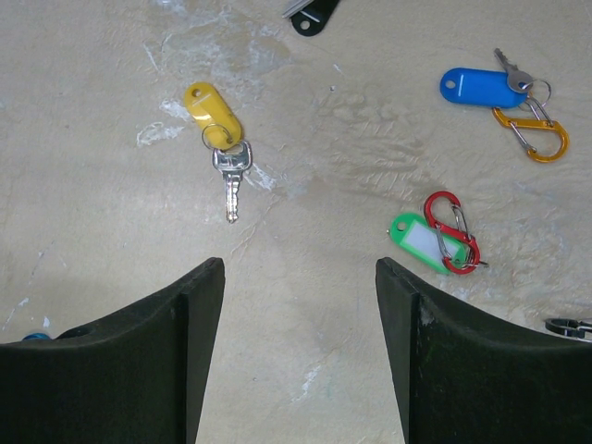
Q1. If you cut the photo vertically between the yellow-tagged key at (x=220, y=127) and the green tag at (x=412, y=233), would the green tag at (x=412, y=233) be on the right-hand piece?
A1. yes

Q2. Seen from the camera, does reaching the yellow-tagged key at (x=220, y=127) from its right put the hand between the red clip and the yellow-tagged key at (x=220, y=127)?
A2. yes

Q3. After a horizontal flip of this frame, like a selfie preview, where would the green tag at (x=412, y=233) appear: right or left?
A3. left

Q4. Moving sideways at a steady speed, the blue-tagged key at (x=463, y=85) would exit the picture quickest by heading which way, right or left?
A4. right

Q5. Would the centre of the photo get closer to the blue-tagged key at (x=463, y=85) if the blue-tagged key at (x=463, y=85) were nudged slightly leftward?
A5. yes

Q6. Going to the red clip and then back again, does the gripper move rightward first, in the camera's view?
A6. yes

